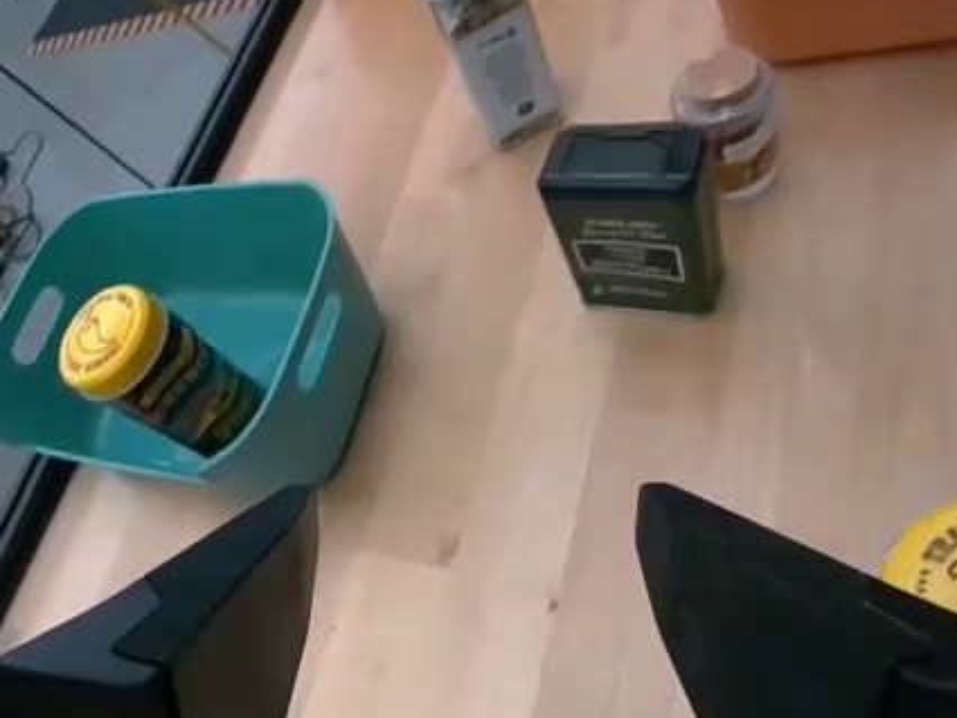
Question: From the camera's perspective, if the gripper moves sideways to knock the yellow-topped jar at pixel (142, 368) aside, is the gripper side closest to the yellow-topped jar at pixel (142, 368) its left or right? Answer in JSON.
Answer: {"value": "left"}

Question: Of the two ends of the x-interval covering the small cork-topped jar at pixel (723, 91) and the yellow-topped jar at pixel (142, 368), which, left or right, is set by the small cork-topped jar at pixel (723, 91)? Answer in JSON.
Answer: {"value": "right"}

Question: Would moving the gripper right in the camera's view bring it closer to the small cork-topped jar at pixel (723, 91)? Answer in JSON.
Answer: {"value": "yes"}

